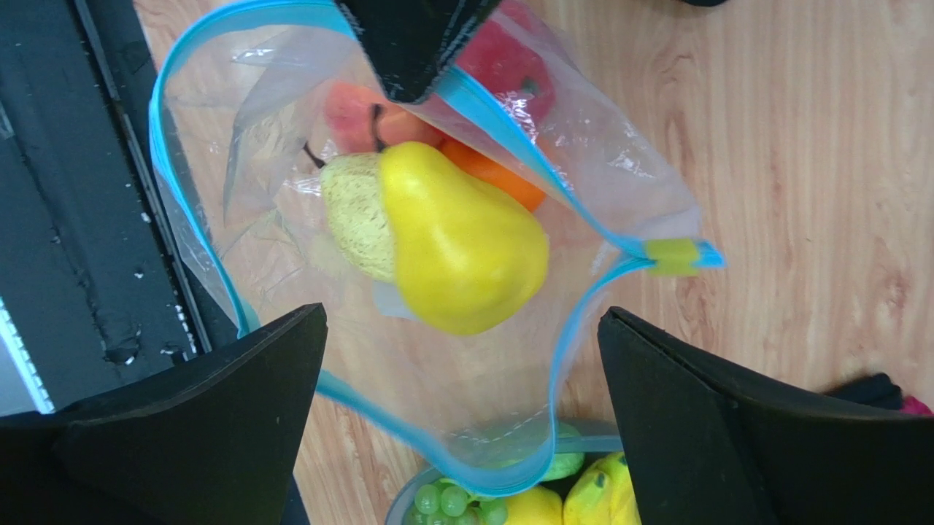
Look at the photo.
- Find the distance between the yellow pear at column 466, row 251 and the camera.
1) 12.2 inches 2) 6.9 inches
- 2
- Left/right offset of the yellow pear at column 466, row 251 with respect to the end effector in inches?
- 0.1 inches to the right
